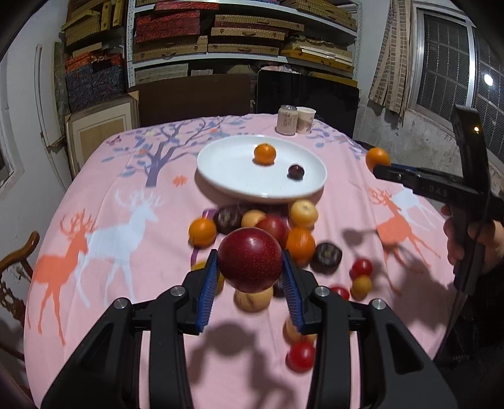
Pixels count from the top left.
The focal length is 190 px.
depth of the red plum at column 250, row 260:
9.6 cm
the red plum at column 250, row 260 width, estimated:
3.4 cm
